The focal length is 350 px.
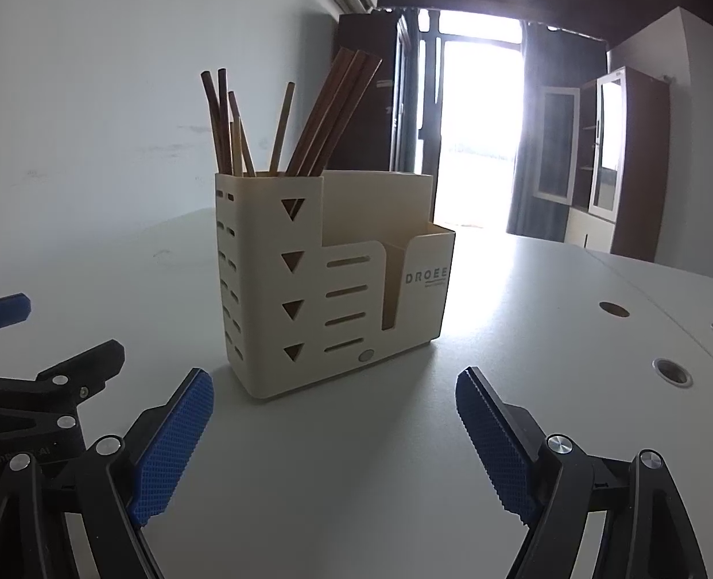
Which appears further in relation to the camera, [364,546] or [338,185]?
[338,185]

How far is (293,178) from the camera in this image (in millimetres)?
202

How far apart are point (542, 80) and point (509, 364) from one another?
326.9cm

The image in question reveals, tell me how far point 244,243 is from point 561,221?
3.190m

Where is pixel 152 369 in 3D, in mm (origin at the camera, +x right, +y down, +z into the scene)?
(-180, 72, 269)

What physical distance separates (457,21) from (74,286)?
366.9 centimetres

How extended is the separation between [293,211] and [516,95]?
11.169 feet

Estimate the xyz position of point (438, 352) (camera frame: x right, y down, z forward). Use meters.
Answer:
(0.082, 0.062, 0.343)

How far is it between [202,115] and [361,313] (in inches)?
42.87

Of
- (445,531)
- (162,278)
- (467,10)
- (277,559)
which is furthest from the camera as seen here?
(467,10)

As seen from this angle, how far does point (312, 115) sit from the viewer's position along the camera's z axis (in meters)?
0.187

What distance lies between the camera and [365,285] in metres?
0.259

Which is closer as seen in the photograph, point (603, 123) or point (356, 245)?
point (356, 245)

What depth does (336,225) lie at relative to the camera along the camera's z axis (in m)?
0.275

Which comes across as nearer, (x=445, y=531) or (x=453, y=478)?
(x=445, y=531)

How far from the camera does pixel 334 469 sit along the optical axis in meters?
0.200

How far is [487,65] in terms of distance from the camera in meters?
2.669

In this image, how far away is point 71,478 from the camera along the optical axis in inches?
2.22

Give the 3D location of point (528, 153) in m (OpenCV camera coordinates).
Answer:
(1.550, -1.205, 2.723)

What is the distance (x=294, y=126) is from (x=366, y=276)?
1736 millimetres

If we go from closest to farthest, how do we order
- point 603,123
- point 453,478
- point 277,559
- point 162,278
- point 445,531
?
point 277,559
point 445,531
point 453,478
point 162,278
point 603,123

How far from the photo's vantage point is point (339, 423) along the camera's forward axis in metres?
0.241

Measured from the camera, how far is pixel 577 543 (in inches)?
1.73
